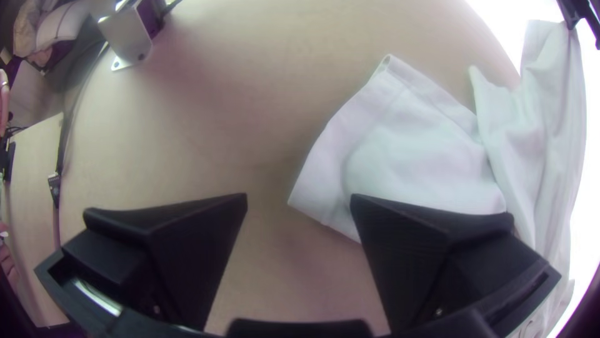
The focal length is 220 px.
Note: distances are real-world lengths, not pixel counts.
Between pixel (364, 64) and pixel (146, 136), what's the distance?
8.0 in

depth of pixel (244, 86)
6.5 in

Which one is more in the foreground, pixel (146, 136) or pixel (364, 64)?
pixel (146, 136)

